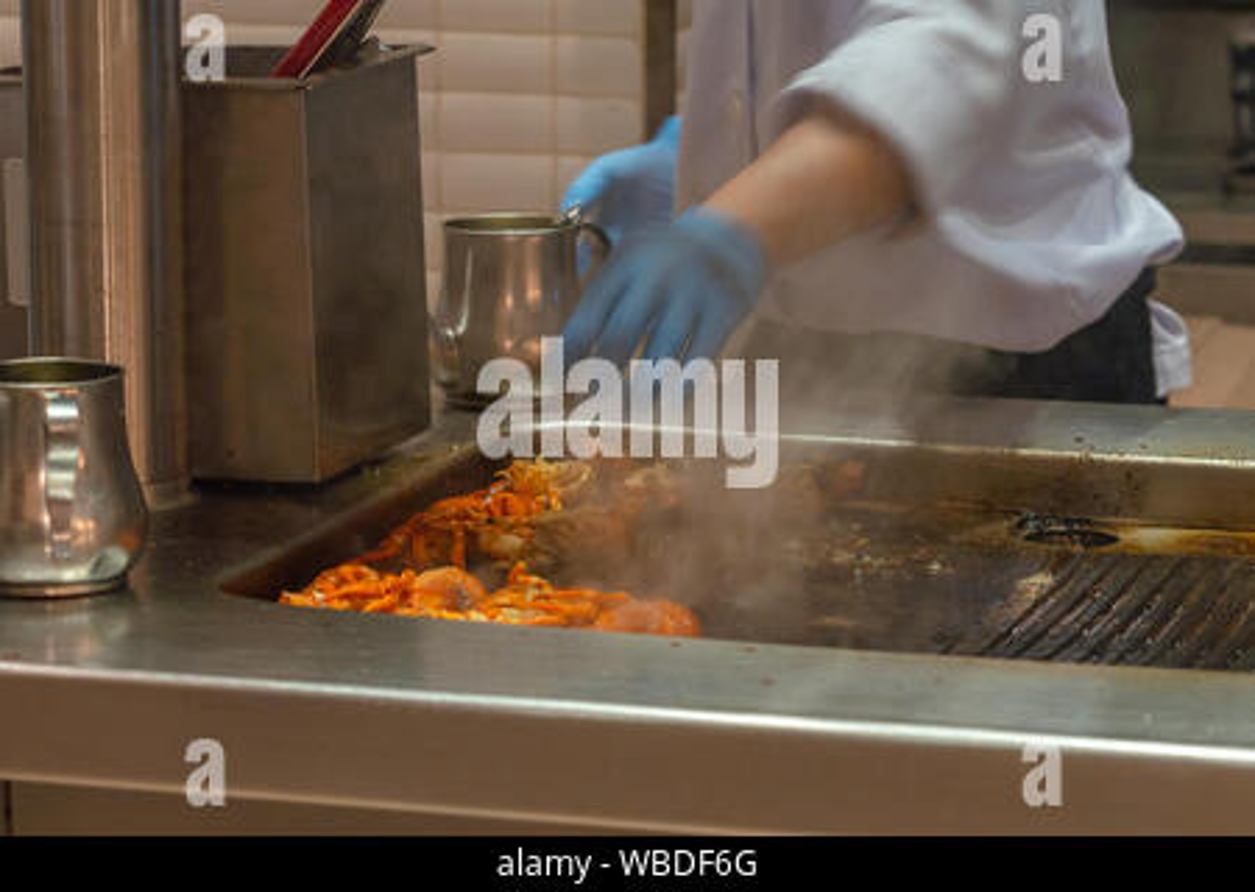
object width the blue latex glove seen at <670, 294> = 0.09 m
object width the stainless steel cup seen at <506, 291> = 0.11 m
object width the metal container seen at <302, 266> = 0.14 m
